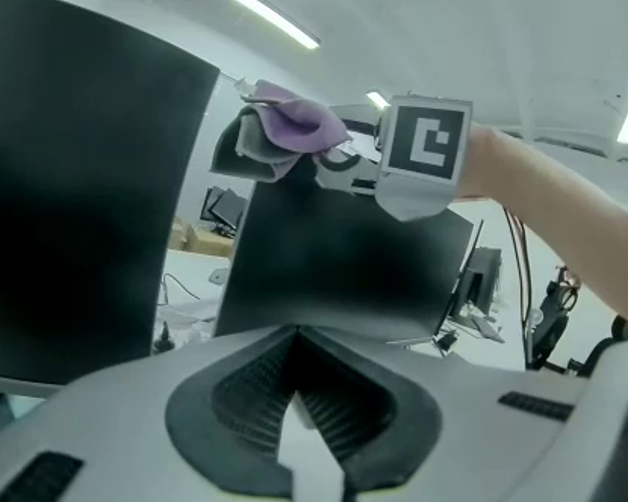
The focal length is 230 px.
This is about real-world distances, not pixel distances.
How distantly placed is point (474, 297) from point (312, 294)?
1247 millimetres

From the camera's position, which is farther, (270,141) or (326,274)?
(326,274)

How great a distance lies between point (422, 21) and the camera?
70.37 inches

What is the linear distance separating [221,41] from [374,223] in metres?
3.084

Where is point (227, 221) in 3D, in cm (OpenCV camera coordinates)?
(-101.7, -33.4, 256.1)

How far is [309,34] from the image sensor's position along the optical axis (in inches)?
69.06

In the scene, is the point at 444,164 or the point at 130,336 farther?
the point at 130,336

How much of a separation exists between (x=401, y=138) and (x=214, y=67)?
175mm

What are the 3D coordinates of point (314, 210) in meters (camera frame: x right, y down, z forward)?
(0.000, -0.054, 0.307)

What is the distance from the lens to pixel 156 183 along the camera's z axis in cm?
15.3

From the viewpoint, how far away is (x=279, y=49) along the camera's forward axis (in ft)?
7.629

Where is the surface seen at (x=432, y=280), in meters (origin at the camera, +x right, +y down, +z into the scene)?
(0.266, 0.071, 0.498)

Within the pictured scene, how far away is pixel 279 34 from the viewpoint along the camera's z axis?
2.225 meters

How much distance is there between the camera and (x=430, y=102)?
0.411 feet

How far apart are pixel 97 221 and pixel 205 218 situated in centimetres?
267.8

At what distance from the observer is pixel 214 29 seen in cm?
176.8

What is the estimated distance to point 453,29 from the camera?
1734 mm

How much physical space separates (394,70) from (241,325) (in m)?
4.140

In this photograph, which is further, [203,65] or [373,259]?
[373,259]

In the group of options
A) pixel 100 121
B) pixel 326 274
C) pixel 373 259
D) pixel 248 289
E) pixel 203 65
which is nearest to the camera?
pixel 100 121

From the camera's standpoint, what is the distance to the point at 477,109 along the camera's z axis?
122.22 inches

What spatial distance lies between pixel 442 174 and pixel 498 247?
14.122ft

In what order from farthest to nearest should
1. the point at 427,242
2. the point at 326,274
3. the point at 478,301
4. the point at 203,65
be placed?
the point at 478,301
the point at 427,242
the point at 326,274
the point at 203,65
